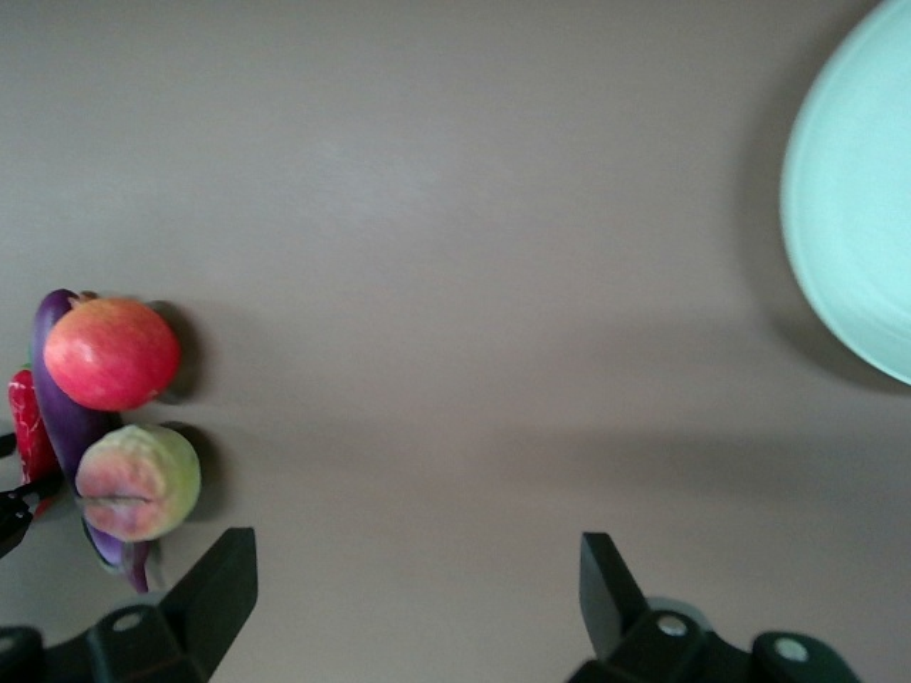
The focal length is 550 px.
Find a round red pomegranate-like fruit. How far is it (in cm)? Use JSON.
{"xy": [111, 352], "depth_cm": 35.8}
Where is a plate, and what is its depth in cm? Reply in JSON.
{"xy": [846, 174], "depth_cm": 29.6}
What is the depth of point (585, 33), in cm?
32.1
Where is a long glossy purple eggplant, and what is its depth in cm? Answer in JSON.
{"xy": [74, 426], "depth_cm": 39.5}
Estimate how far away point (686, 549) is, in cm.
35.9
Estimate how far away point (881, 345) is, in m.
0.30
